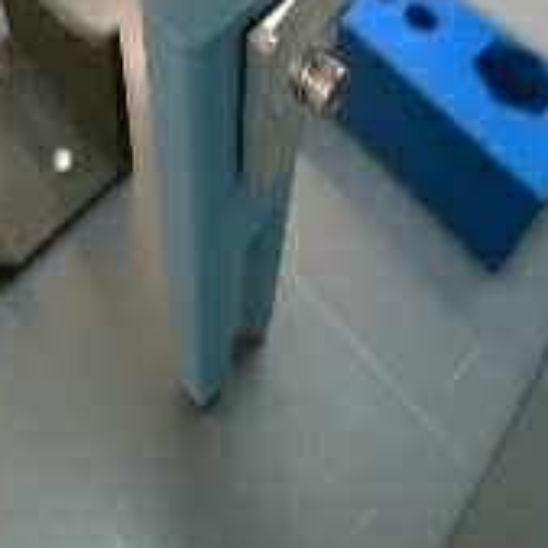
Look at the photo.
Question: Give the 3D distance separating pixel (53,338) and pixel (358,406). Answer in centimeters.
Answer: 14.8 cm.

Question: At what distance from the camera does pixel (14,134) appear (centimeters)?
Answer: 27.3 cm.

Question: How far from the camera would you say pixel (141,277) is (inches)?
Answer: 10.1 in.

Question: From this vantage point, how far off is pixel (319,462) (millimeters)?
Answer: 234 mm.

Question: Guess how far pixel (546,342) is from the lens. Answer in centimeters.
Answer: 27.5 cm.

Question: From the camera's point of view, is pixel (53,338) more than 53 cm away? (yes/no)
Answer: No.

